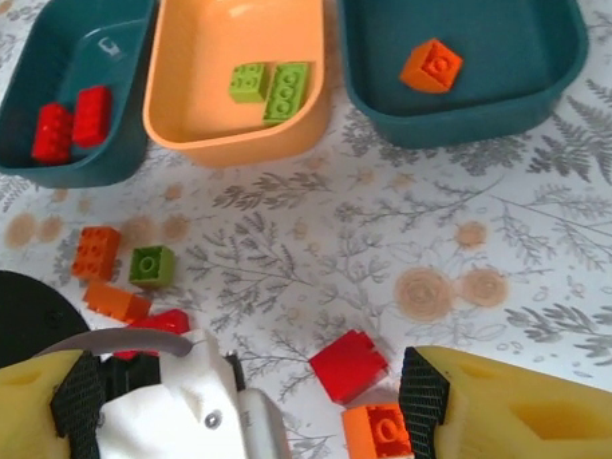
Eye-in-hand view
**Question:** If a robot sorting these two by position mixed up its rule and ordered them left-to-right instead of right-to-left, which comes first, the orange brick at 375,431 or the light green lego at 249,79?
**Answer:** The light green lego.

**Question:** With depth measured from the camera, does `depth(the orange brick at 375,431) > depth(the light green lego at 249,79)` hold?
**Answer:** No.

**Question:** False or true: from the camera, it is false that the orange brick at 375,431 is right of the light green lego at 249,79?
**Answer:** False.

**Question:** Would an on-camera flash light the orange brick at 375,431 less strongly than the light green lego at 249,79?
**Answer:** No.

